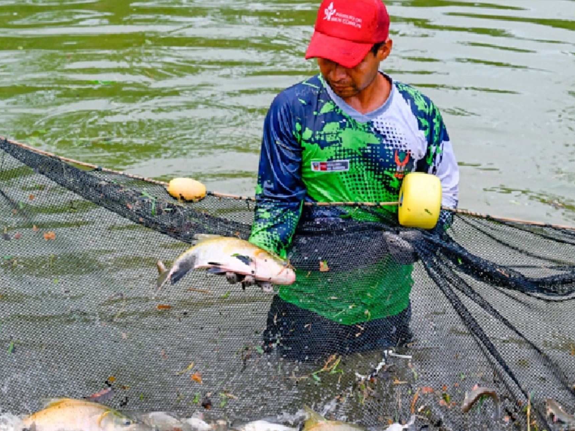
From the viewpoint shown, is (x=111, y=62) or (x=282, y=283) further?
(x=111, y=62)

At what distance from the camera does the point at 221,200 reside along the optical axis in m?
4.64

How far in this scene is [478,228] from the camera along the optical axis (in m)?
4.45

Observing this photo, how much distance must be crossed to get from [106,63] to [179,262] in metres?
6.83

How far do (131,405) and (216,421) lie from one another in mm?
458

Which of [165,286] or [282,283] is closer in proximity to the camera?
[282,283]

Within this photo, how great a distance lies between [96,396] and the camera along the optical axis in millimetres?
4122

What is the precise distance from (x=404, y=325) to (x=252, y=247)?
1.04 metres

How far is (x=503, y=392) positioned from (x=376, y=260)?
95 centimetres

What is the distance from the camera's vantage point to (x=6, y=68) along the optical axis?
9911 mm

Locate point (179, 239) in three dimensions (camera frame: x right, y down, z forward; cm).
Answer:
(-58, 13, 437)

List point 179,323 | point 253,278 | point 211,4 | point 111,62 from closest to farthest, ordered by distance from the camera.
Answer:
point 253,278, point 179,323, point 111,62, point 211,4

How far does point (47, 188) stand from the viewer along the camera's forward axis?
190 inches

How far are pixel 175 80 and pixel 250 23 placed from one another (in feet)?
7.21

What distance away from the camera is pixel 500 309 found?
4.31 metres

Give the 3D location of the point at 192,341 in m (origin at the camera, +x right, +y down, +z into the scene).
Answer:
(-0.51, 0.68, 4.38)

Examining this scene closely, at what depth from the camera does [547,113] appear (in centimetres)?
911

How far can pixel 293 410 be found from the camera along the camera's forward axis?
4.08 metres

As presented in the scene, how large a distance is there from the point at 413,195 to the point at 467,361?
993 millimetres

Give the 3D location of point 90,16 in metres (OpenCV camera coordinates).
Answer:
(-2.84, -2.87, 11.64)

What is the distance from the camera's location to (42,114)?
880cm

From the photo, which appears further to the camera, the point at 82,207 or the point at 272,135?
the point at 82,207

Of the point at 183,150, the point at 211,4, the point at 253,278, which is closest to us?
the point at 253,278
